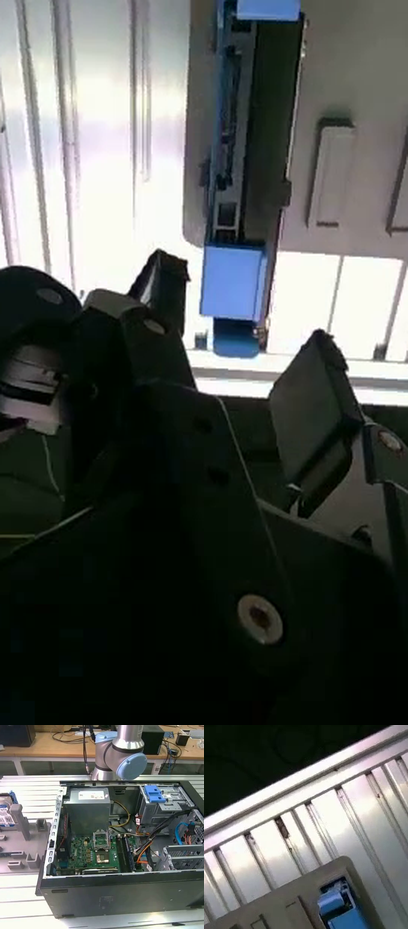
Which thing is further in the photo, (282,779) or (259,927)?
(282,779)

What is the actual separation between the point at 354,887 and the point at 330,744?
3.078 feet

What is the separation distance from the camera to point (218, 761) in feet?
4.12

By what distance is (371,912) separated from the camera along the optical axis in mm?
350

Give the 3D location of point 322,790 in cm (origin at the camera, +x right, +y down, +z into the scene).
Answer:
(2.1, -4.3, 37.5)

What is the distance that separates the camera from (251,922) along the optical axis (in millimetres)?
349

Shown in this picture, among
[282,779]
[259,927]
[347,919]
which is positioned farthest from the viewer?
[282,779]

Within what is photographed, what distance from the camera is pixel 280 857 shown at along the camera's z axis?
37.3 centimetres

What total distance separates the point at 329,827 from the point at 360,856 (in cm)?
4.9

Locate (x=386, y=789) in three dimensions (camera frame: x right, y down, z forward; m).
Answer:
(0.095, -0.044, 0.367)

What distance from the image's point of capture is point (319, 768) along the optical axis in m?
0.38

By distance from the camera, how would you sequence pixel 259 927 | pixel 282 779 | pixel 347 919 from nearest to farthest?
pixel 347 919 < pixel 259 927 < pixel 282 779

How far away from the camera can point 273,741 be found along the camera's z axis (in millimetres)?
1235

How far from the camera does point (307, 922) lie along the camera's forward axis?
0.34 metres

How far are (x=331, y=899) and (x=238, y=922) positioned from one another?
193mm

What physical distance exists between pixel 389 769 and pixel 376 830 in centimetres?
7.4

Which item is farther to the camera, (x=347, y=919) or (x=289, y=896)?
(x=289, y=896)

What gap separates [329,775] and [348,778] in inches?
0.99

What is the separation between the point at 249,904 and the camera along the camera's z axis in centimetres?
36.3

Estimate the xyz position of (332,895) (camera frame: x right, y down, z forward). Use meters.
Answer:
(0.017, 0.045, 0.205)

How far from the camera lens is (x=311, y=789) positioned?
1.232 feet

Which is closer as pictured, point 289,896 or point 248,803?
point 289,896

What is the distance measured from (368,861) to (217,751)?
1.04 meters
